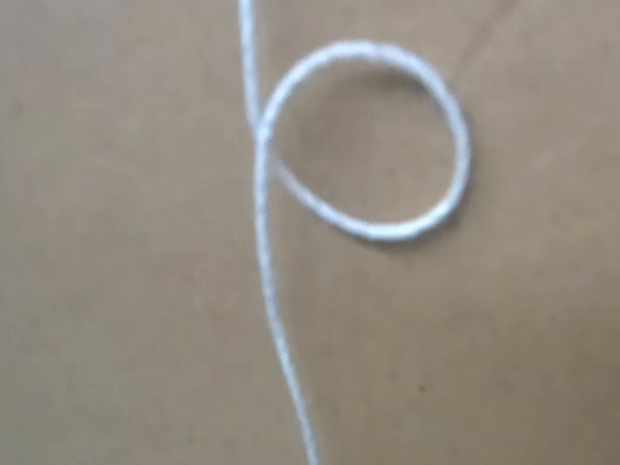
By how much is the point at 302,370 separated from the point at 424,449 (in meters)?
0.02

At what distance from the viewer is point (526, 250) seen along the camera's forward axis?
61 millimetres

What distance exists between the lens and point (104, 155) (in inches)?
3.26

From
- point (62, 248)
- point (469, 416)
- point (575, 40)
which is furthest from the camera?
point (62, 248)

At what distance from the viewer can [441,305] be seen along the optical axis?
2.68 inches

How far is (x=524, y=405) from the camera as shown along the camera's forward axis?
0.225 ft

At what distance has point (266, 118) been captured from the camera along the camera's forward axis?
0.07 metres

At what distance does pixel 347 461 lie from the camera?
3.34 inches

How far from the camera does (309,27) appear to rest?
0.206ft

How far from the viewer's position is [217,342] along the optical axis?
3.44 inches

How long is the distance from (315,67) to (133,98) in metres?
0.03

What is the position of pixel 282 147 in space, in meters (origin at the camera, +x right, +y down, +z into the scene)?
(-0.003, -0.009, 0.070)

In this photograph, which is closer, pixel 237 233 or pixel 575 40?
pixel 575 40

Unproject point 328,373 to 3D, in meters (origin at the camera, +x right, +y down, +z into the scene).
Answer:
(0.003, 0.017, 0.080)

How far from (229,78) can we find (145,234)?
1.01 inches

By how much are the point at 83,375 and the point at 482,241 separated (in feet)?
0.23

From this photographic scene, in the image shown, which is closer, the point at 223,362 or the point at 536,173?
the point at 536,173
